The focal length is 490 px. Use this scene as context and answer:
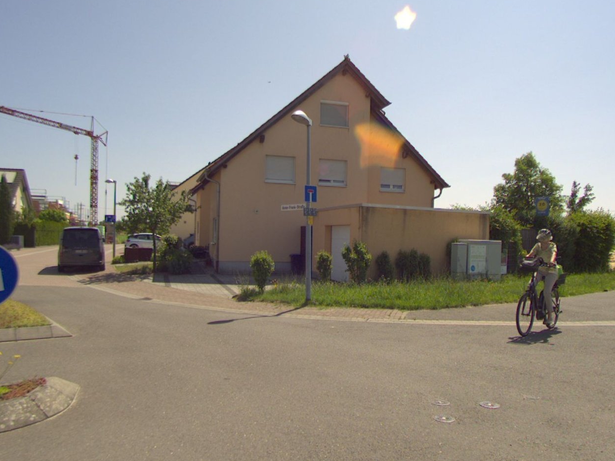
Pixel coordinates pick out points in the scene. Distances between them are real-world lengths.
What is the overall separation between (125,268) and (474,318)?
17.6m

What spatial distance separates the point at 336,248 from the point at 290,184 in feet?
15.9

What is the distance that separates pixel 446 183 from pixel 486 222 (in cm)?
753

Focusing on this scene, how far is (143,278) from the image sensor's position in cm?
1965

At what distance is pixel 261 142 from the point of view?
73.6ft

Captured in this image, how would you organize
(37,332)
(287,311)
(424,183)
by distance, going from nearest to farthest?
(37,332)
(287,311)
(424,183)

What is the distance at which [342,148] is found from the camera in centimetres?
2356

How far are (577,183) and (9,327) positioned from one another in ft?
93.6

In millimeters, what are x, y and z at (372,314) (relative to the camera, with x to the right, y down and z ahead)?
(1444, 1787, 10897)

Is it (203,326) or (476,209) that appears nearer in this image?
(203,326)

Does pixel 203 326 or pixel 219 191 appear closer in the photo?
pixel 203 326

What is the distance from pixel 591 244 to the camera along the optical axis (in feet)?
81.5

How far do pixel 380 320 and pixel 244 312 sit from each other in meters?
3.26

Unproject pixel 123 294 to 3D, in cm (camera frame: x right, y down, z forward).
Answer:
(-593, 198, 1558)

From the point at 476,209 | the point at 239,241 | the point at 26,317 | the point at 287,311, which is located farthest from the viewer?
the point at 239,241

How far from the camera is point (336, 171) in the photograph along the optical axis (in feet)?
77.5

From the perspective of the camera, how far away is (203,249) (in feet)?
98.3

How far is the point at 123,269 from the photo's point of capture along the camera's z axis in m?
22.4

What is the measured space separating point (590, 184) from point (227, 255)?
1993 centimetres

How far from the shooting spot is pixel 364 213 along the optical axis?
16.1 meters

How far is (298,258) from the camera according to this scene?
2235 cm

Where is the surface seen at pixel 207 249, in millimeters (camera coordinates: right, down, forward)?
(-5836, 1035, 28395)

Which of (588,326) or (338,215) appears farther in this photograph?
(338,215)
